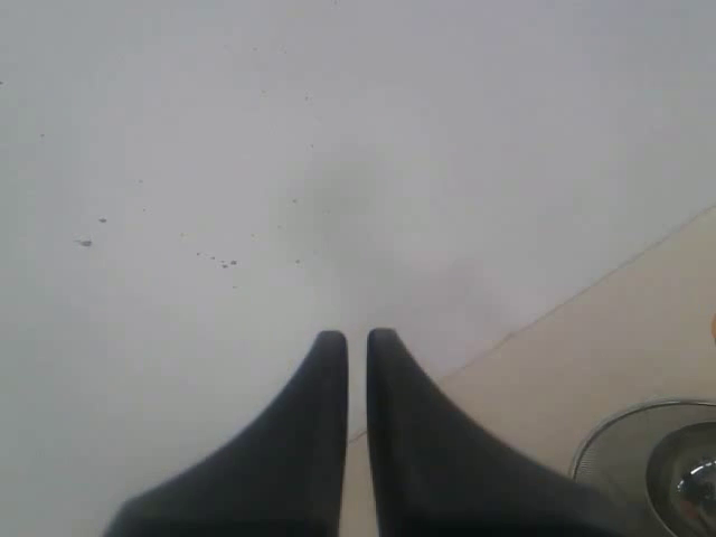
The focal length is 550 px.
Please report the distance between the lens and the pale wall at column 337, row 134. Use millimetres. Digits only.
Answer:
544
Work out how far the spot at pixel column 140, row 152 is from the camera's viewpoint. Use millimetres. Digits only.
Answer:
477
How far does the spot at pixel column 590, row 479 lie from the point of view of this shot? Use millimetres. Digits only.
Answer:
528
Say the depth of the spot at pixel column 214, row 231. Use millimetres. Digits only.
Answer:
541
Which sits further from the lens, the spot at pixel column 148, row 288 or the spot at pixel column 488, row 322?
Answer:
spot at pixel column 488, row 322
